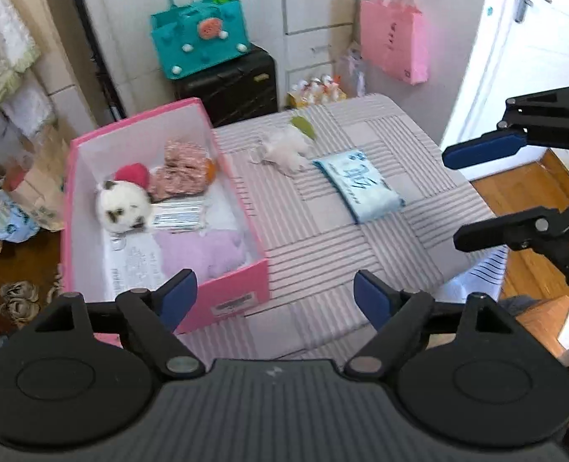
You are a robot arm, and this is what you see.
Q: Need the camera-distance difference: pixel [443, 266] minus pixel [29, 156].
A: -445 mm
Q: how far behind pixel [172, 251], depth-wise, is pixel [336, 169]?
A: 94 mm
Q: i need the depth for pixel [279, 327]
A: 343 mm
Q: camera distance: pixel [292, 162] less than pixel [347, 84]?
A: yes
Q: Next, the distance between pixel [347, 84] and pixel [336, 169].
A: 1048 mm
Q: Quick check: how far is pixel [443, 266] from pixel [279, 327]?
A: 229 mm
